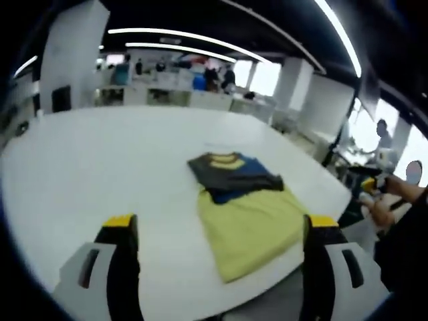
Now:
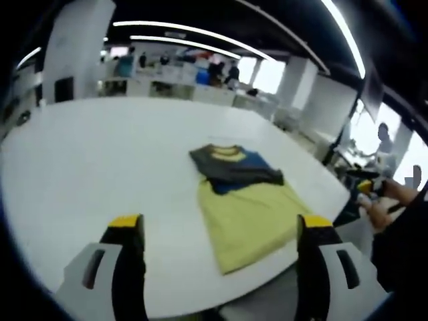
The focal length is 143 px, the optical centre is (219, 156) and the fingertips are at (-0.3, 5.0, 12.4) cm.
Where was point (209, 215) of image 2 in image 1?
[209, 225]
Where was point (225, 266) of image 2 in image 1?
[226, 274]
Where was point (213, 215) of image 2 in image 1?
[213, 226]
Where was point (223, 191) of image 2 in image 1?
[222, 201]
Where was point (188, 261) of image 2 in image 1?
[188, 271]
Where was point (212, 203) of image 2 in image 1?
[211, 214]
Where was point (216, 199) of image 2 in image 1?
[215, 209]
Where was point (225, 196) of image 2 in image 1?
[224, 205]
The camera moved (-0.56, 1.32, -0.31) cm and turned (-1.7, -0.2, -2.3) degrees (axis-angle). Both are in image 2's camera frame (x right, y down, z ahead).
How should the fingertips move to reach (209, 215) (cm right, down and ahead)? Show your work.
Match in image 1: (209, 225)
Lens distortion: small
Corrected for the turn = (209, 225) rotated by (1.7, 0.2, 2.3) degrees = (207, 219)
Parallax in y = 219 - 215 = 4 px, too small to triangulate
Depth by eye ≈ 30.5 cm
Right of the camera ≈ -2.2 cm
Down from the camera ≈ 13.4 cm
From the fingertips = (right, down, depth) - fingertips = (-2.2, 13.4, 30.5) - (-0.3, 5.0, 12.4) = (-1.9, 8.4, 18.1) cm
Between the fingers? no
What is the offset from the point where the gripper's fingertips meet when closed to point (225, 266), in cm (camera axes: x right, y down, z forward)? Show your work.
Match in image 1: (226, 274)
Lens distortion: too large to triangulate
Depth by eye ≈ 21.2 cm
Right of the camera ≈ 1.1 cm
Down from the camera ≈ 21.0 cm
From the fingertips = (right, down, depth) - fingertips = (1.1, 21.0, 21.2) - (-0.3, 5.0, 12.4) = (1.4, 16.0, 8.8) cm
Between the fingers? no
